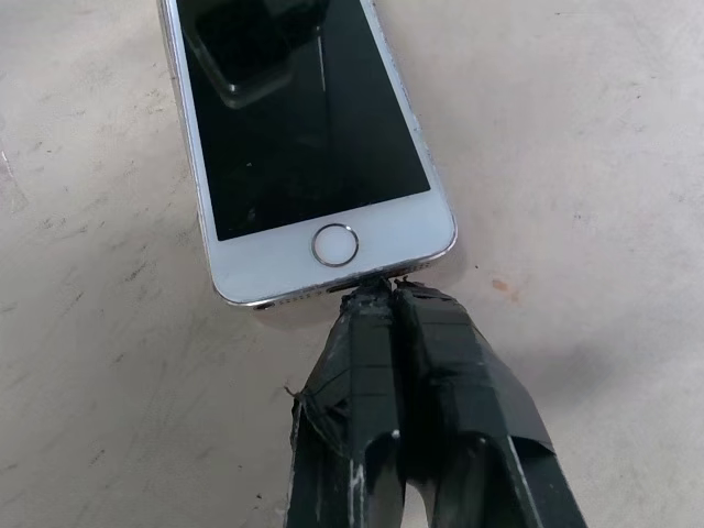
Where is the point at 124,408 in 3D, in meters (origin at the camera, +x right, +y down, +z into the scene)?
(-0.054, 0.035, 0.103)

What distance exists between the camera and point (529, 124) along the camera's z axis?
125 millimetres

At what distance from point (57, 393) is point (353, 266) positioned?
0.259ft

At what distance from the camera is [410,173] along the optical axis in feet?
0.350

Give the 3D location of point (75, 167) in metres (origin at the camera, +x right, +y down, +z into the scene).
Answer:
(-0.078, -0.027, 0.123)

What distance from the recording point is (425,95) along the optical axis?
125 millimetres

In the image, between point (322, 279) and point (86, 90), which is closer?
point (322, 279)

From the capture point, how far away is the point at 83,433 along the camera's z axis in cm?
10.2

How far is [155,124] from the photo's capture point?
0.125 m

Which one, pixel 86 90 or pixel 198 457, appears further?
pixel 86 90

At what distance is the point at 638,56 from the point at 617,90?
0.049 ft

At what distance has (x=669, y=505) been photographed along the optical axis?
96 millimetres

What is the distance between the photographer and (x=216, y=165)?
0.359 ft

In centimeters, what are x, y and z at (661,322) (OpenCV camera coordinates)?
(8.0, 1.5, 10.9)

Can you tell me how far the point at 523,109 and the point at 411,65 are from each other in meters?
0.035

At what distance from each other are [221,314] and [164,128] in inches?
2.30

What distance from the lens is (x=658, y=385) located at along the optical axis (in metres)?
0.104

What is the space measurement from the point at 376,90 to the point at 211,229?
2.21 inches

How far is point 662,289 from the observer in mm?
112

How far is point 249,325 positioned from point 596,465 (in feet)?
0.289
